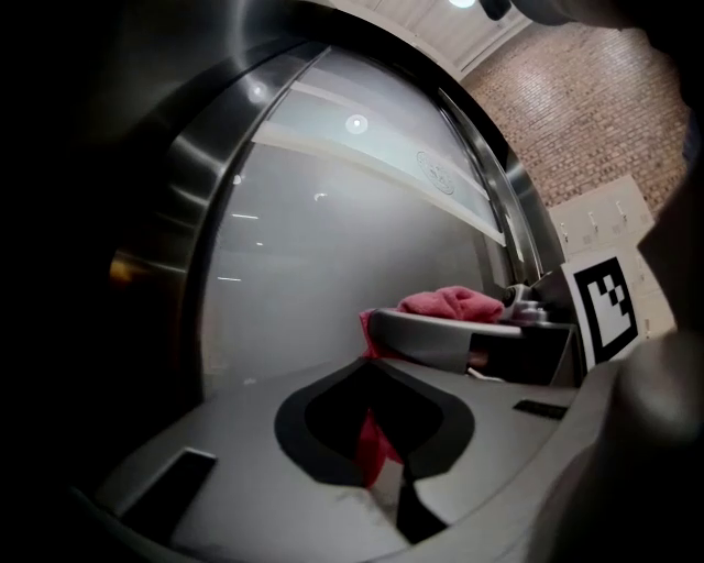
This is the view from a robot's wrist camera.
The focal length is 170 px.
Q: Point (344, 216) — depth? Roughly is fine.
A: 23 centimeters
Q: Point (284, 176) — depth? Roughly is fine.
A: 19 centimeters
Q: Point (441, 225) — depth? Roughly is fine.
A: 33 centimeters
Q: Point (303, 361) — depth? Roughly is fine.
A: 17 centimeters
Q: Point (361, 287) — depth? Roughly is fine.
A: 22 centimeters
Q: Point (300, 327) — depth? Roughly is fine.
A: 17 centimeters
